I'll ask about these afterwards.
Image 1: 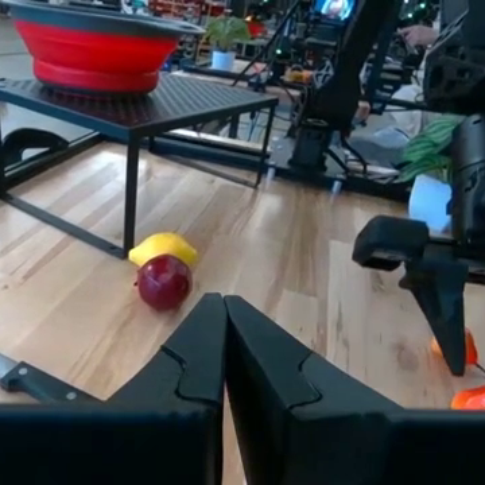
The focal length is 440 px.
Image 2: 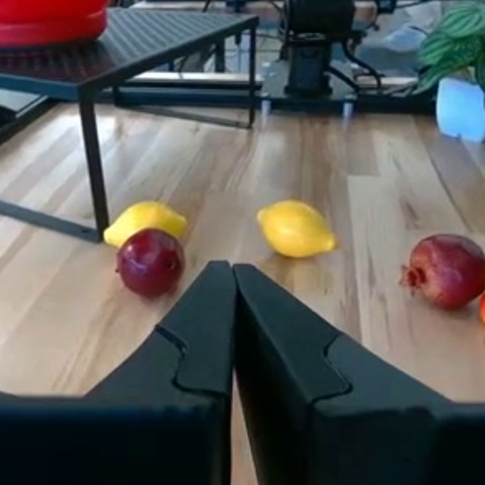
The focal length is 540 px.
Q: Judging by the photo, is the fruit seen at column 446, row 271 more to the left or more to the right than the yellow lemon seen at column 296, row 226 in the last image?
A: Right
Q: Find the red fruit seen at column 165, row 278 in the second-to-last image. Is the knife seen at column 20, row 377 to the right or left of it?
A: Left
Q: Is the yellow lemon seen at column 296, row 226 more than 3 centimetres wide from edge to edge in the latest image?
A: Yes
